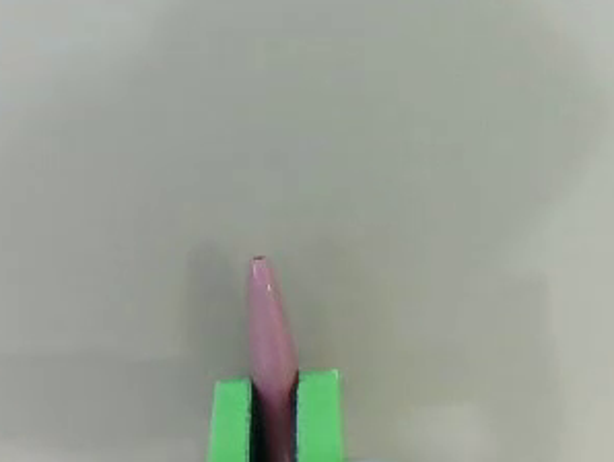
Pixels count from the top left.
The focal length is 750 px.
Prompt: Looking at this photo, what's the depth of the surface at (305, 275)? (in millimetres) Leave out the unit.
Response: 160

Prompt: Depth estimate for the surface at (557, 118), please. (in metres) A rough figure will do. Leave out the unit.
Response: 0.15

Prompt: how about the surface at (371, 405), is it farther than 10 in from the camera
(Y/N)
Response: N.

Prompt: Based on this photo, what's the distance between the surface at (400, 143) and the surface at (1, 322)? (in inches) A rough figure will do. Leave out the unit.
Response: 4

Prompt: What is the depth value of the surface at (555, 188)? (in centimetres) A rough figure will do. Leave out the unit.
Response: 15

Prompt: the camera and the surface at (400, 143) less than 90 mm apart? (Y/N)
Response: N.

